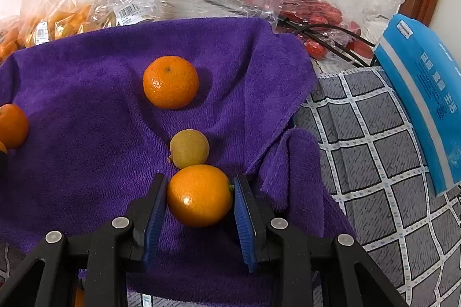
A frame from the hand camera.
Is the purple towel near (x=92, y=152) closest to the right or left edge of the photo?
Left

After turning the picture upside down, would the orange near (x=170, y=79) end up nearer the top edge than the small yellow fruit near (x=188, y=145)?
No

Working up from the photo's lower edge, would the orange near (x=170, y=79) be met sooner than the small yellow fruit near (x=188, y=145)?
No

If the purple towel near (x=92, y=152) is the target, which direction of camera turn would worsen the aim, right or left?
Right

